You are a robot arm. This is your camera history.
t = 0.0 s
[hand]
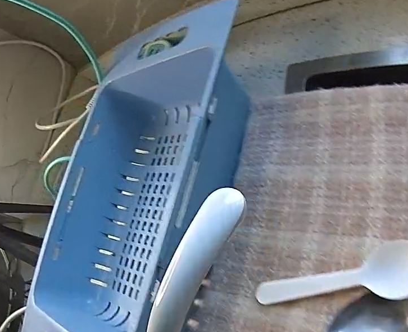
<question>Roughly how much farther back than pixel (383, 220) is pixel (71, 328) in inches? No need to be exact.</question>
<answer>Approx. 3 inches</answer>
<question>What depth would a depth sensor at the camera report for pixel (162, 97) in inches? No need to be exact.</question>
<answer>Approx. 15 inches</answer>
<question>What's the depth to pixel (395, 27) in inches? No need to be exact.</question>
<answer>Approx. 11 inches</answer>
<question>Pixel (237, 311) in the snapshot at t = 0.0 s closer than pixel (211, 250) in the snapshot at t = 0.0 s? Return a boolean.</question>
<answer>False</answer>
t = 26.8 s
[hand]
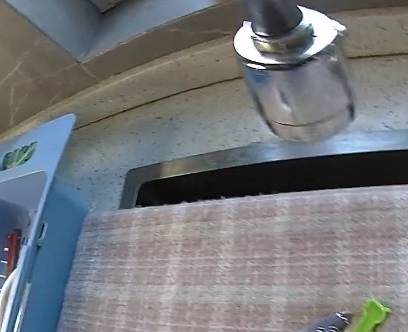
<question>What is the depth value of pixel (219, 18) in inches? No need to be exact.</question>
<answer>Approx. 13 inches</answer>
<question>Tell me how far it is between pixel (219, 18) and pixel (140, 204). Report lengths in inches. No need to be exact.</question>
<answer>Approx. 8 inches</answer>
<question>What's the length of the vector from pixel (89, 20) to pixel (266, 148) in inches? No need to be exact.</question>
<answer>Approx. 11 inches</answer>
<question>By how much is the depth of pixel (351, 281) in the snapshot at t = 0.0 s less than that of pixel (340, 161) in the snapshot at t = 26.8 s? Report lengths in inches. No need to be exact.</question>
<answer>3 inches</answer>
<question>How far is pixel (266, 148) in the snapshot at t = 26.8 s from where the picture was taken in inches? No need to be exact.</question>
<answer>Approx. 12 inches</answer>
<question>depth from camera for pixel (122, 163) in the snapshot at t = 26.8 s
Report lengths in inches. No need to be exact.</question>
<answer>Approx. 15 inches</answer>
